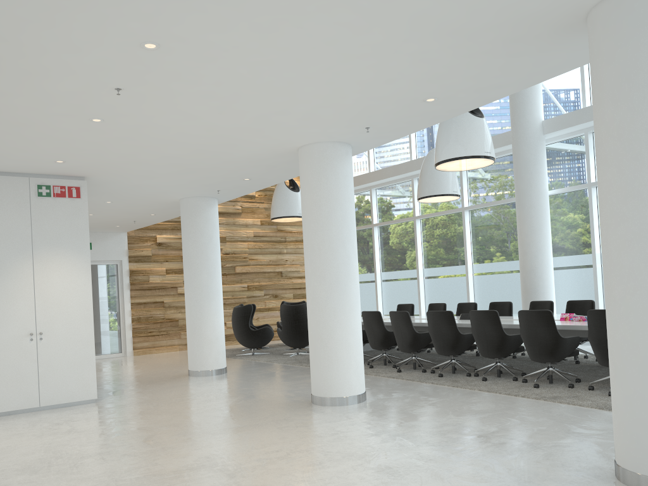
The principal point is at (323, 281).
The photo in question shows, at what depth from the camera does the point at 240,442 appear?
515 centimetres

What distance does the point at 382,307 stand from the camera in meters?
16.2

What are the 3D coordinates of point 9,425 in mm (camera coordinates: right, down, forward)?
(-3626, 1658, 6476)

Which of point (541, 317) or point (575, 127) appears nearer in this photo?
point (541, 317)

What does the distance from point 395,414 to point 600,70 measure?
3764 mm

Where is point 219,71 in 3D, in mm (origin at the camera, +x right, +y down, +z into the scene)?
(-815, -1639, 4366)

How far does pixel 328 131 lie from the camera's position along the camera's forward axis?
6176 mm

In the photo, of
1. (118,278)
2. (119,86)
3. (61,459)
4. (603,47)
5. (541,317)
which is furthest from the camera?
(118,278)

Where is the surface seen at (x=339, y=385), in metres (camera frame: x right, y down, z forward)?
(0.18, 1.20, 6.54)

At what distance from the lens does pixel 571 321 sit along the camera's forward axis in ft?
25.6

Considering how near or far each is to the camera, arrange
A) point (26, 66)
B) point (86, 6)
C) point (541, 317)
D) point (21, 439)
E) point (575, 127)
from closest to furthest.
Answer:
1. point (86, 6)
2. point (26, 66)
3. point (21, 439)
4. point (541, 317)
5. point (575, 127)

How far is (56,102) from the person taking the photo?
484 cm

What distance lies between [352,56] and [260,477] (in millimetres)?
3218

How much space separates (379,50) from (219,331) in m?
6.58

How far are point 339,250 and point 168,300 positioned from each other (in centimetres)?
905

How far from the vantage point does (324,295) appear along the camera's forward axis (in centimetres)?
658

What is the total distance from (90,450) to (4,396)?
2.66m

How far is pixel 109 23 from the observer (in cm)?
352

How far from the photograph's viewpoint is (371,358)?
10.7m

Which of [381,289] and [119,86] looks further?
[381,289]

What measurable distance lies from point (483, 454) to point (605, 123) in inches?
101

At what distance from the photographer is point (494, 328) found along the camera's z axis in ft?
24.6

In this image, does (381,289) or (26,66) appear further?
(381,289)
